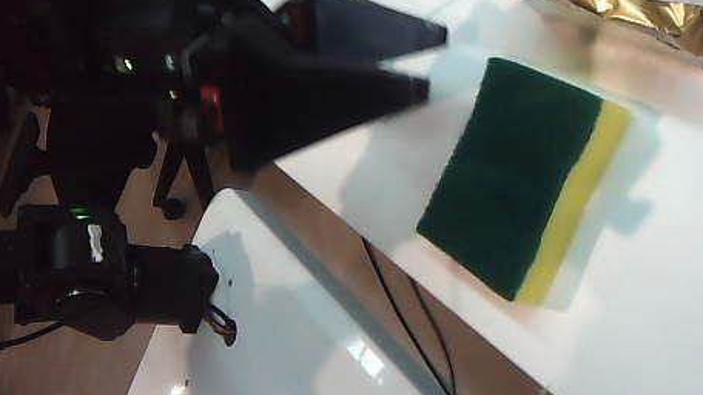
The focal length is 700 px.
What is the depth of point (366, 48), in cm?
35.2
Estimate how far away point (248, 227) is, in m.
0.56
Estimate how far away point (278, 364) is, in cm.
49.0
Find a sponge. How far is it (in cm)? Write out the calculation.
Pixel: (537, 145)
Opposite edges: (478, 276), (562, 82)
Apparent size = √((562 - 478)² + (276 - 82)²) = 211 px
True size ≈ 10.0 cm
Depth = focal length · true size / apparent size = 700 · 10.0 / 211 = 33.2 cm
